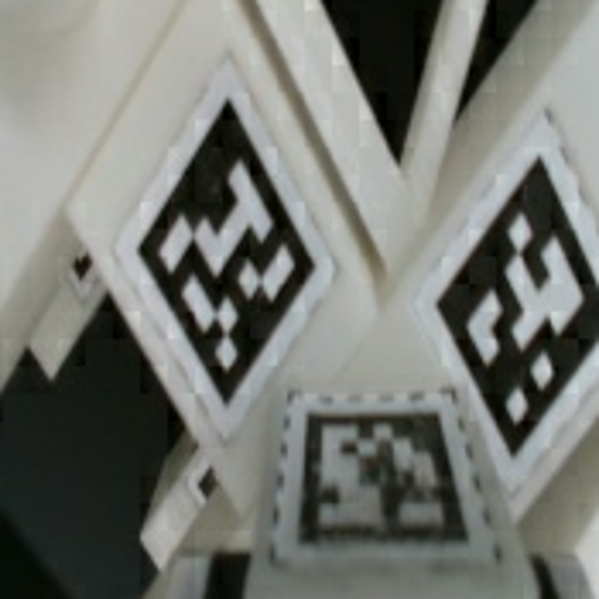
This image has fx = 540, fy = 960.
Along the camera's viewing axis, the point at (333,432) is 2.9 inches out.
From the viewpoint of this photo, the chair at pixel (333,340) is 3.4 inches away.
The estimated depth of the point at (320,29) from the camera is 3.4 inches.
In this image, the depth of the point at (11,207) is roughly 3.3 inches.
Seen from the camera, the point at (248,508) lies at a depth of 3.6 inches.
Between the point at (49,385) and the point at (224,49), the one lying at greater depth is the point at (49,385).
